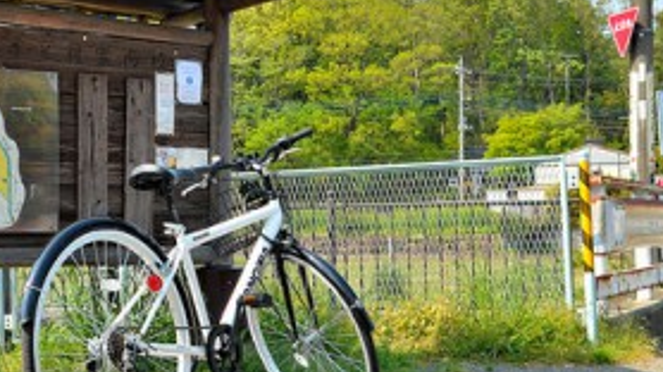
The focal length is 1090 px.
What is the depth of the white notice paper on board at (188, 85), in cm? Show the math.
Edge pixels: (188, 59), (188, 105)
Real size ≈ 32.0 cm
Apparent size = 105 - 59 = 46 px
Distance = focal length * real size / apparent size = 1090 * 32.0 / 46 = 758.3 cm
